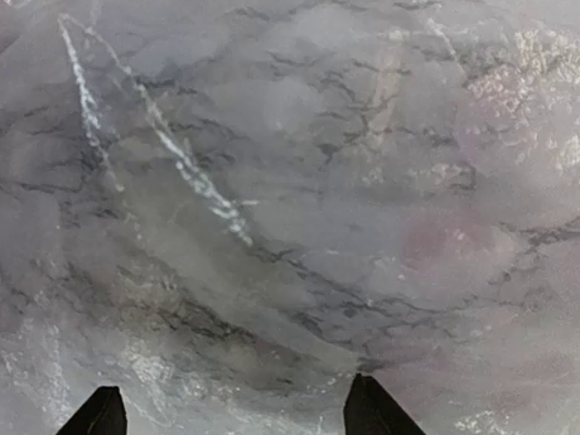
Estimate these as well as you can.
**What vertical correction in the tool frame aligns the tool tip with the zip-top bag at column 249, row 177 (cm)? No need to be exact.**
4cm up.

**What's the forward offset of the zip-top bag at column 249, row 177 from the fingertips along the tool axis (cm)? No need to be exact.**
5cm.

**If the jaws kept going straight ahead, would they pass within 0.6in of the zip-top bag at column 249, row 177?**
No.

